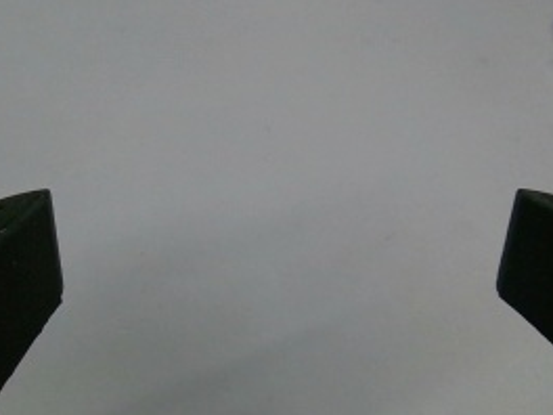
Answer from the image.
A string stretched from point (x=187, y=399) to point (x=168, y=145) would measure 112 millimetres.
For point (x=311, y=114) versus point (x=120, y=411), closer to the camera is point (x=120, y=411).
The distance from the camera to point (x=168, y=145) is 211 millimetres.
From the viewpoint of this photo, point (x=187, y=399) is 152 millimetres away.
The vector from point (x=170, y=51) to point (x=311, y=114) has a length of 86 millimetres.
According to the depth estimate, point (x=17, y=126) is 198 millimetres from the camera.
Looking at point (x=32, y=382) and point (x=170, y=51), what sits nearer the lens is point (x=32, y=382).
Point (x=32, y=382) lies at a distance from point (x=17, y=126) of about 115 millimetres.
